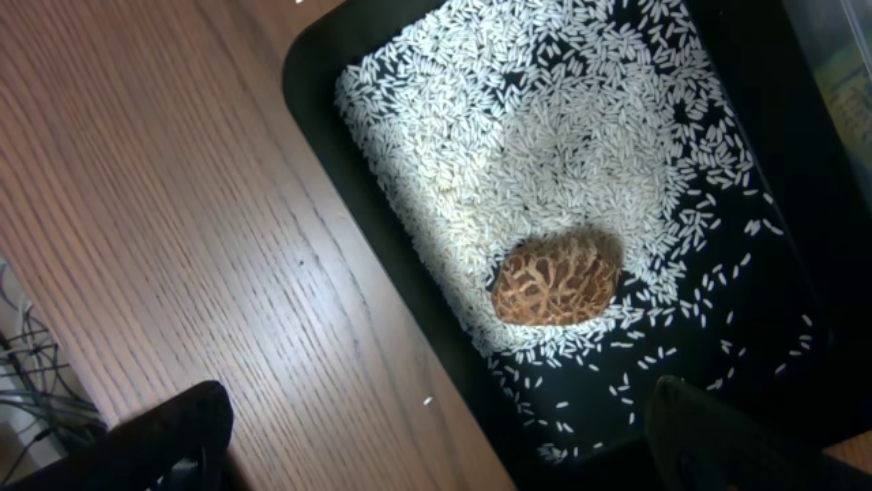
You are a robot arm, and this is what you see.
**Question:** how much do i slide the jaws over and up or down so they're lined up on the black rectangular tray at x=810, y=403
Give it in millimeters. Answer in JSON. Positive means right and down.
**Answer:** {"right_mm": 191, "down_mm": 98}

**Question:** What depth would a depth sensor at the camera report for the black rectangular tray (millimeters)? Answer in JSON.
**Answer:** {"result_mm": 224}

